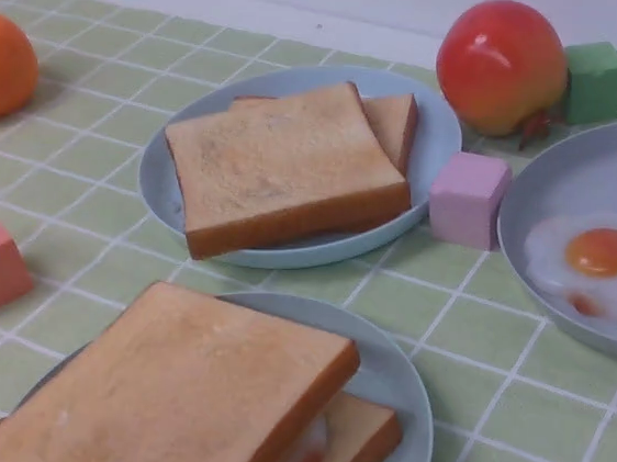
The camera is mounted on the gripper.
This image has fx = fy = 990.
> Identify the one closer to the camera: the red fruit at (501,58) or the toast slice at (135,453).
The toast slice.
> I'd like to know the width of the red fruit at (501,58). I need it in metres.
About 0.075 metres.
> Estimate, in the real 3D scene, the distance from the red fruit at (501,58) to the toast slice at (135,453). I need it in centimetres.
About 29.3 centimetres.
